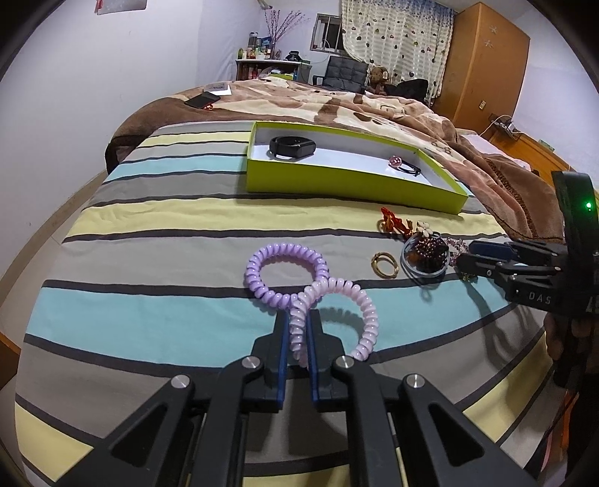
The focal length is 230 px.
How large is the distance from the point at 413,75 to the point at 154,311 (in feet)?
9.564

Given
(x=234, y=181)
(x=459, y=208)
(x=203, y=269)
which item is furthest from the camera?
(x=459, y=208)

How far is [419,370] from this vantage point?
0.371ft

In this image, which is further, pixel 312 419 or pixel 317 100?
pixel 317 100

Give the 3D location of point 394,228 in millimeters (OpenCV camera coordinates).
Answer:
(93, -27, 204)

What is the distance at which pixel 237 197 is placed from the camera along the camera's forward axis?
20.3cm

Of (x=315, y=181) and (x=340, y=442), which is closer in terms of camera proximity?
(x=340, y=442)

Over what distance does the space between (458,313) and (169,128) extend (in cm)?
50.0

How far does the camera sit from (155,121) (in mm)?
528

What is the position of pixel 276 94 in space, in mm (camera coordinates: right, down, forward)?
(-93, -774, 892)

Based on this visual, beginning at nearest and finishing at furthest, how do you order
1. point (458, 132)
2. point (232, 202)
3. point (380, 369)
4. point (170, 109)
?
1. point (380, 369)
2. point (232, 202)
3. point (170, 109)
4. point (458, 132)

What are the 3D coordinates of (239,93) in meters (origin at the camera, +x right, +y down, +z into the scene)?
(-0.247, -0.705, 0.789)

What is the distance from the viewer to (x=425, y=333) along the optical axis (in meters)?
0.132

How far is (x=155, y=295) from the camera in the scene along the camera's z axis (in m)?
0.125

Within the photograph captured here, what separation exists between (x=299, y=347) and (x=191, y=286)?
76mm

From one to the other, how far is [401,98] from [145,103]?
5.646 ft

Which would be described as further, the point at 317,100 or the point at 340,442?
the point at 317,100

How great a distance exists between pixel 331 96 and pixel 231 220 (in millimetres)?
1244

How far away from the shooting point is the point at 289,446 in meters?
0.080

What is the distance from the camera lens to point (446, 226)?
0.228 metres

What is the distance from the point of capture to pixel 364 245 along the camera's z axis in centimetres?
18.2

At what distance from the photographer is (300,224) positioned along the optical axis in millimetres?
188

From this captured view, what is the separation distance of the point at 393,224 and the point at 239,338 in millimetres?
161
